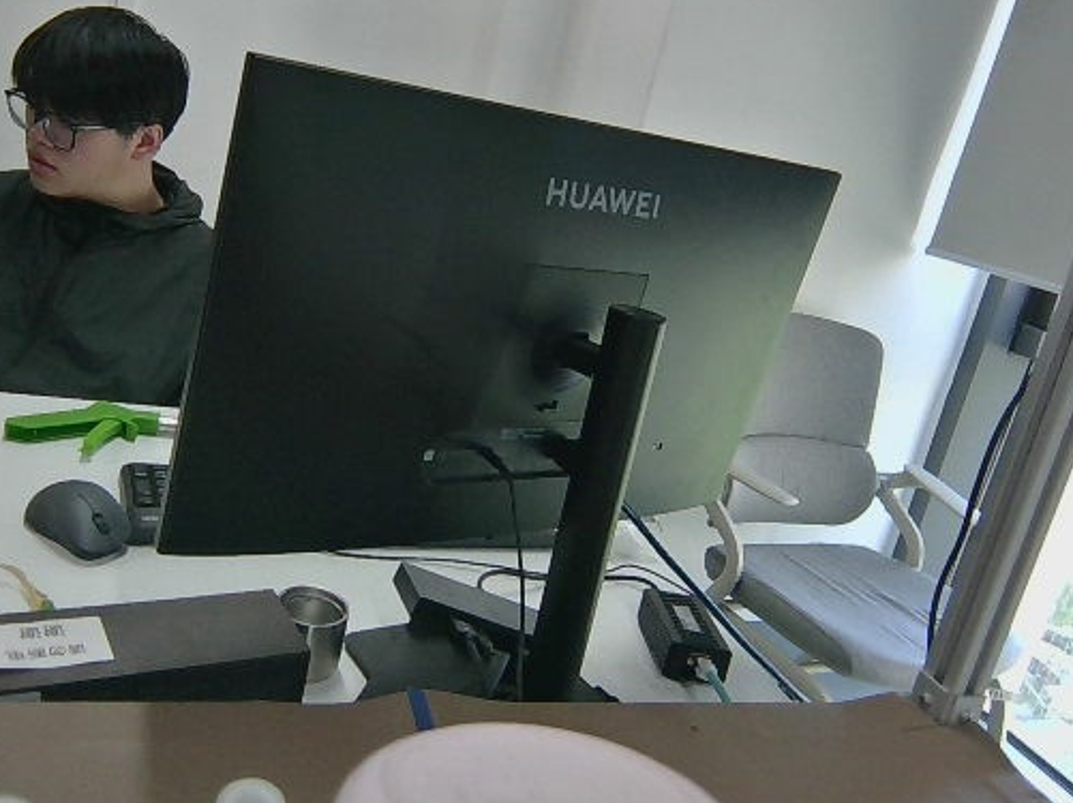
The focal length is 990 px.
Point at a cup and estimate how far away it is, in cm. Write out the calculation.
Location: (318, 611)
Opposite edges: (309, 588), (336, 672)
Apparent size = √((336 - 309)² + (672 - 588)²) = 88 px
Real size ≈ 6.6 cm
Depth = focal length × real size / apparent size = 990 × 6.6 / 88 = 74.2 cm
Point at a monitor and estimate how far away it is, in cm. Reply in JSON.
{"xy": [418, 240], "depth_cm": 61.8}
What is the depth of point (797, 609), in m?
1.69
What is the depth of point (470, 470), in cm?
71.2
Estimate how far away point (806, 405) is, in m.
1.99
